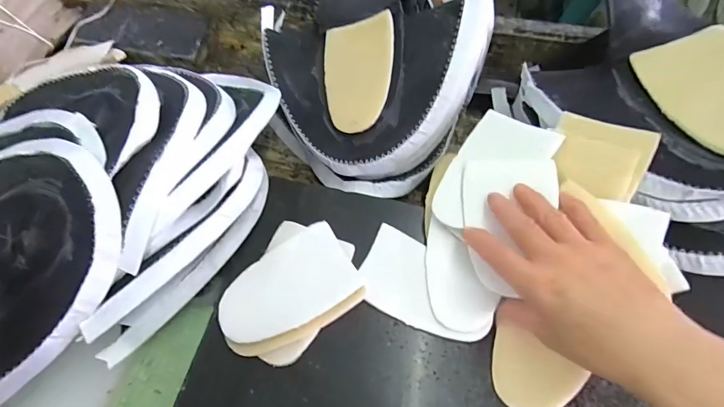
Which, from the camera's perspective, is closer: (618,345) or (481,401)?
(618,345)

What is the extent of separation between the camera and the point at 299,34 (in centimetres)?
39.9

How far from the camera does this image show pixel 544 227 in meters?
0.270

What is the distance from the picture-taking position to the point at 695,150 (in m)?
0.297

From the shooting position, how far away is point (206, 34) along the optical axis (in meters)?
0.464

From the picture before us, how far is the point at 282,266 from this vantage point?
1.008 feet

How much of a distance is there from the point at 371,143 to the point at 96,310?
0.850ft

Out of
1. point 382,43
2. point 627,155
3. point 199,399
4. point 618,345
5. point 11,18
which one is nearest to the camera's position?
point 618,345

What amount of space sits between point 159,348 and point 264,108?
23.1 cm

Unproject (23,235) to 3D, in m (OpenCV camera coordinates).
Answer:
(-0.248, 0.024, 0.266)

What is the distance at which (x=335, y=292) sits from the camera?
30.0cm

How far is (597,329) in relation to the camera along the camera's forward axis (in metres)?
0.217

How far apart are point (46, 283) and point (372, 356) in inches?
9.52

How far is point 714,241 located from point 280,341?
1.085ft

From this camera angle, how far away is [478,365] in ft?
0.961

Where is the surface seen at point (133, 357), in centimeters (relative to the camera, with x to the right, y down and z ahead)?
(-19.3, 13.1, 31.2)

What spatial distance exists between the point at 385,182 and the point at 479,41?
0.155 meters

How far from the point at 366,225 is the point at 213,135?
0.151 metres

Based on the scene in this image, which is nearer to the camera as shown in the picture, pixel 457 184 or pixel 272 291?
pixel 272 291

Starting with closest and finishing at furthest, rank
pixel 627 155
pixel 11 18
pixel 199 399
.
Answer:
pixel 199 399, pixel 627 155, pixel 11 18

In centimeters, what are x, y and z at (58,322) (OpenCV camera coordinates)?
(-21.2, 8.3, 25.5)

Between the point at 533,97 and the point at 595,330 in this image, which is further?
the point at 533,97

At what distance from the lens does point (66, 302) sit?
0.253 metres
